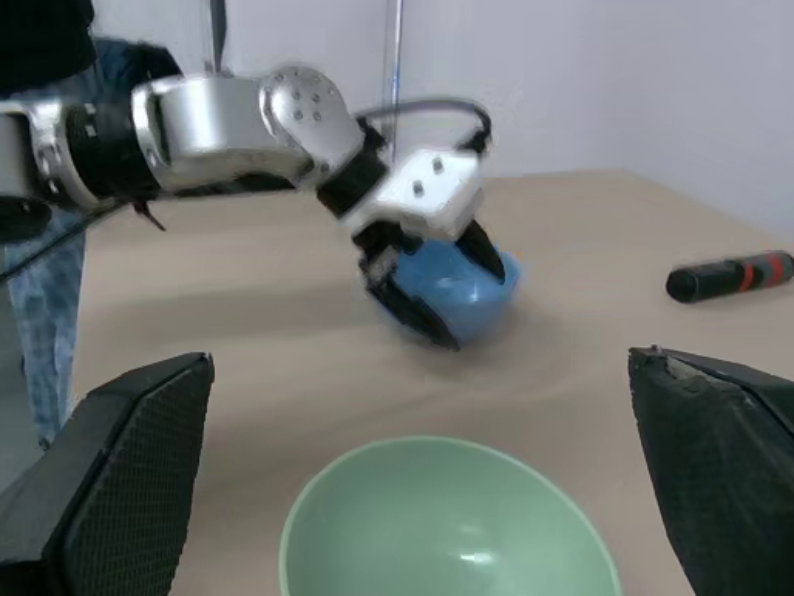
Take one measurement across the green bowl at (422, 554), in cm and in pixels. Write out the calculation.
Physical size ≈ 13.3 cm
Endpoints: (281, 554), (607, 554)
Apparent size = 607 − 281 = 326 px
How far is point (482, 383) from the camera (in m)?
0.440
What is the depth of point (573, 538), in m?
0.266
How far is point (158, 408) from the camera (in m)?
0.079
